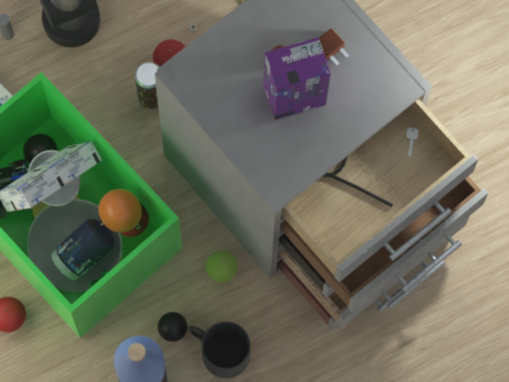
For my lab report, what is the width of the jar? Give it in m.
0.07

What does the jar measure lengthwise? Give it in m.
0.12

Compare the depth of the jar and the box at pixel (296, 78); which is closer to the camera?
box

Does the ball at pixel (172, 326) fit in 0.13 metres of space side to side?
Yes

